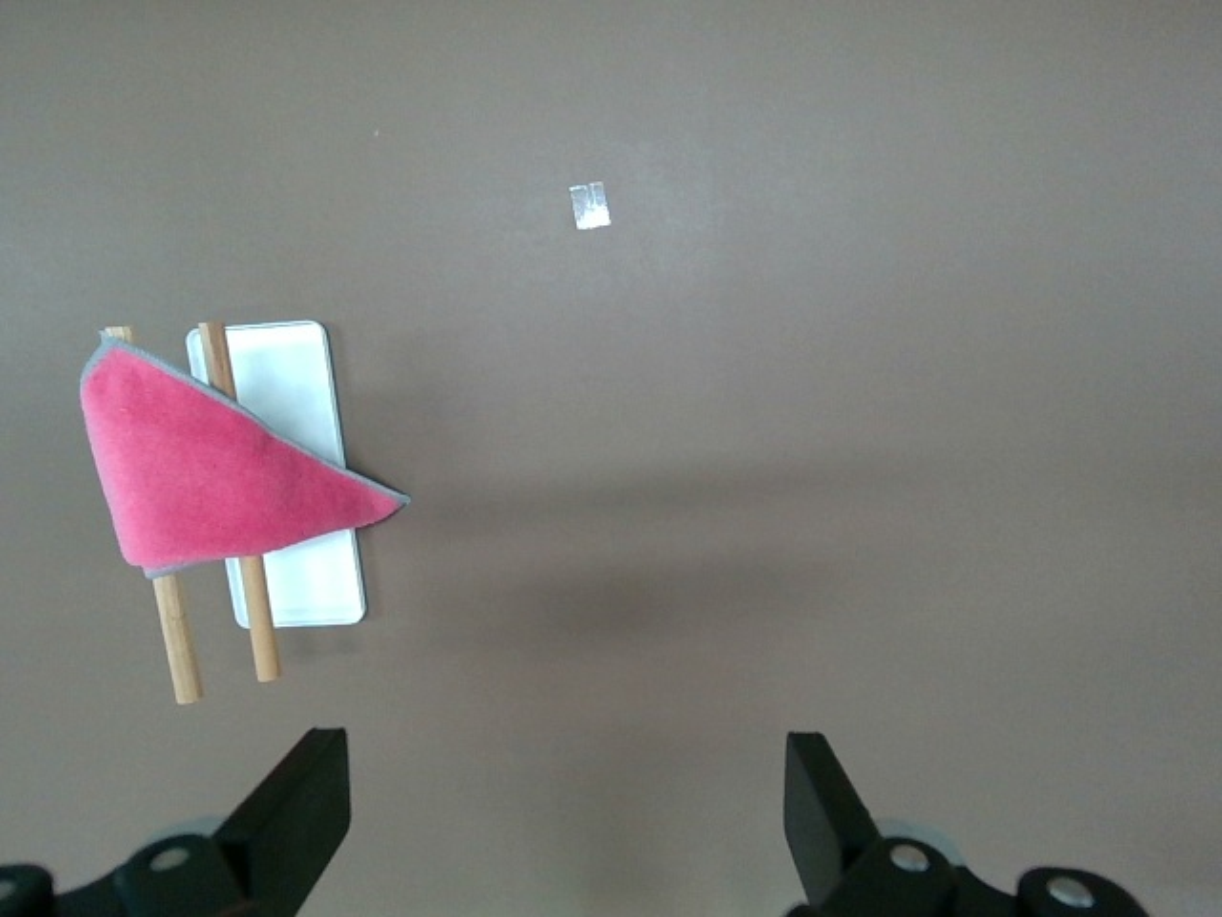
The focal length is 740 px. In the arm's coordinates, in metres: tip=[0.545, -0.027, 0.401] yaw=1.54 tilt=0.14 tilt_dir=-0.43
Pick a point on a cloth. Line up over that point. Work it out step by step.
Cloth: pixel (201, 486)
Going straight down, the gripper lands at: (632, 432)
Error right in the image ~ -0.262 m
Error up in the image ~ -0.010 m
Image right, in the arm's axes = (cos(yaw), sin(yaw)) = (cos(1.54), sin(1.54)) = (0.031, 1.000)
Image up, in the arm's axes = (-sin(yaw), cos(yaw)) = (-1.000, 0.031)
Move = error right * image right + error up * image up = -0.262 * (0.031, 1.000) + (-0.010) * (-1.000, 0.031) = (0.002, -0.262) m
New position = tip + move = (0.545, -0.027) + (0.002, -0.262) = (0.547, -0.289) m
Length of the move = sqrt(0.002**2 + (-0.262)**2) = 0.262 m
Lined up to begin with (within 0.02 m)? 0.262 >= 0.02, so no
